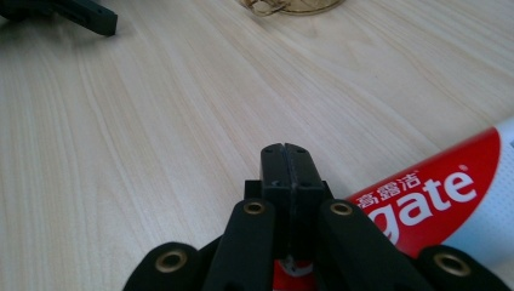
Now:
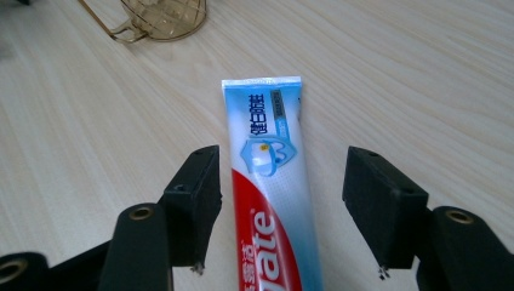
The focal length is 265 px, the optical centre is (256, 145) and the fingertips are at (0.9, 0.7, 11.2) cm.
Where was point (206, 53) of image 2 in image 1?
[362, 29]
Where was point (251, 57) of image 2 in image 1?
[429, 33]
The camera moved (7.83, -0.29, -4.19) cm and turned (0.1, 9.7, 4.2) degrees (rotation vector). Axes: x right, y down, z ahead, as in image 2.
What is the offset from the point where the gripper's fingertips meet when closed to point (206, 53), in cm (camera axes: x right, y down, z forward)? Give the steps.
Same point in image 1: (362, 29)
Lens distortion: small
Corrected for the turn = (362, 29) rotated by (-0.1, -9.7, -4.2) degrees = (305, 30)
Parallax in x = 305 - 206 = 99 px
Pixels from centre = 305 - 256 = 49 px
Depth = (focal length * move right - pixels from centre * move ahead) / parallax = (265 * 7.83 - 49 * (-4.19)) / 99 = (2074.95 - (-205.31)) / 99 = 2280.26 / 99 = 23.0 cm
Right of the camera = (x - centre x) * depth / focal length = (206 - 256) * 23.0 / 265 = -4.3 cm
Down from the camera = (y - centre y) * depth / focal length = (53 - 145) * 23.0 / 265 = -8.0 cm
Offset = (right, down, depth) - fingertips = (-4.3, -8.0, 23.0) - (0.9, 0.7, 11.2) = (-5.2, -8.7, 11.8) cm
Between the fingers? no
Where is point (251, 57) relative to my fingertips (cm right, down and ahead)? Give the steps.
Same point in image 1: (429, 33)
Lens distortion: small
Corrected for the turn = (429, 33) rotated by (-0.1, -9.7, -4.2) degrees = (363, 33)
Parallax in x = 363 - 251 = 112 px
Pixels from centre = 363 - 256 = 107 px
Depth = (focal length * move right - pixels from centre * move ahead) / parallax = (265 * 7.83 - 107 * (-4.19)) / 112 = (2074.95 - (-448.33)) / 112 = 2523.28 / 112 = 22.5 cm
Right of the camera = (x - centre x) * depth / focal length = (251 - 256) * 22.5 / 265 = -0.4 cm
Down from the camera = (y - centre y) * depth / focal length = (57 - 145) * 22.5 / 265 = -7.5 cm
Offset = (right, down, depth) - fingertips = (-0.4, -7.5, 22.5) - (0.9, 0.7, 11.2) = (-1.3, -8.2, 11.3) cm
Between the fingers? no
